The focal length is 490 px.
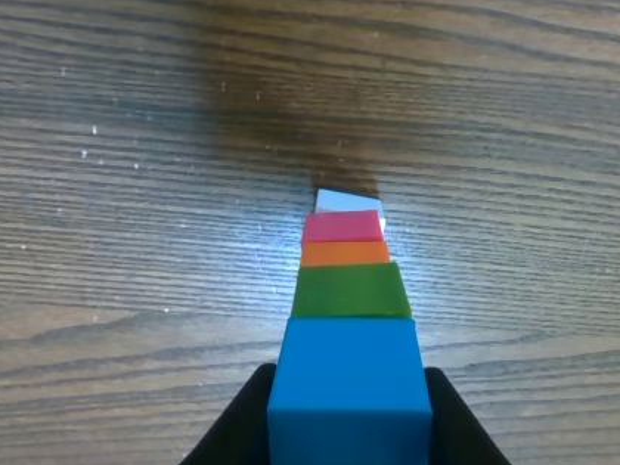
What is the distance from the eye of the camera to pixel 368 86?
185 millimetres

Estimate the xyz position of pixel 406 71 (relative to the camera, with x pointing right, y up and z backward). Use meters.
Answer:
(0.037, 0.061, -0.182)

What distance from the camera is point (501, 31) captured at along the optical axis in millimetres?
176

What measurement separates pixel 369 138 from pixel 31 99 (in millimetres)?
130

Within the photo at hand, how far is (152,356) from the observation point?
22.7 centimetres

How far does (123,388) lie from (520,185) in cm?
20.2

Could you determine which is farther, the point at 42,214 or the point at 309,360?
the point at 42,214

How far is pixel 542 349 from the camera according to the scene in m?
0.217

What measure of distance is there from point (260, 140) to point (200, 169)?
0.089 ft

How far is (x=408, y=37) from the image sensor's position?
0.179 m

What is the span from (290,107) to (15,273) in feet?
0.456

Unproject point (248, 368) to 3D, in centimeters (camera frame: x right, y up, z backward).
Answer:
(-2.8, -6.3, -22.7)

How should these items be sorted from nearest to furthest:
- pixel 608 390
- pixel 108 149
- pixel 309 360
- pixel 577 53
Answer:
pixel 309 360, pixel 577 53, pixel 108 149, pixel 608 390

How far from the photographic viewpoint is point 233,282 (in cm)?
21.3

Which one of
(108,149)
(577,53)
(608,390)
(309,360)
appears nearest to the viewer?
(309,360)

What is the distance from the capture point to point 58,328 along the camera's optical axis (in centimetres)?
22.4

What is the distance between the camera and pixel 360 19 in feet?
0.583

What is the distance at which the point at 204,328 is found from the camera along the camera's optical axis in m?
0.221

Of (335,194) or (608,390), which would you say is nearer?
(335,194)

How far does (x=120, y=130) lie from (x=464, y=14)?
138mm

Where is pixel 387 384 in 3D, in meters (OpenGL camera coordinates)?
(0.014, -0.027, -0.085)

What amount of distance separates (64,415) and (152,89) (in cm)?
16.3
